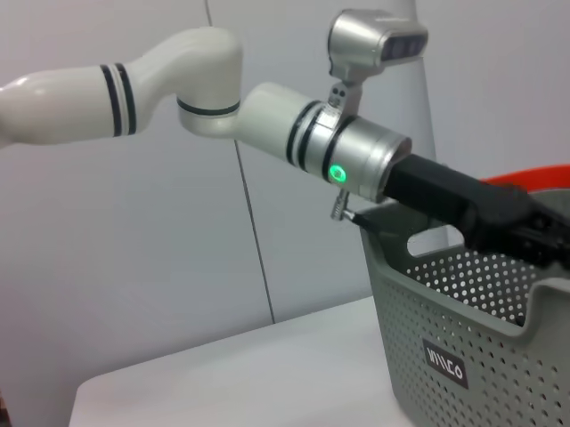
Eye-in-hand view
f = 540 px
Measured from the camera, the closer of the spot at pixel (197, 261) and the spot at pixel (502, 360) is the spot at pixel (502, 360).
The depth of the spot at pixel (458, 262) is 59.3 centimeters.
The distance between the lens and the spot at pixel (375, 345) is 69.6 centimeters.
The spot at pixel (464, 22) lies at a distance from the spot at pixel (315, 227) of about 37.4 centimeters.
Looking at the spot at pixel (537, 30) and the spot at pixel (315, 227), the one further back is the spot at pixel (315, 227).
